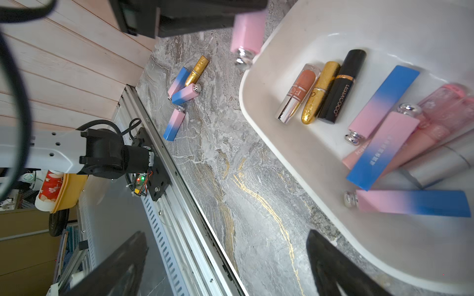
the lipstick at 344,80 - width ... 0.020 meters
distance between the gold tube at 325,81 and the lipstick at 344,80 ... 0.020 meters
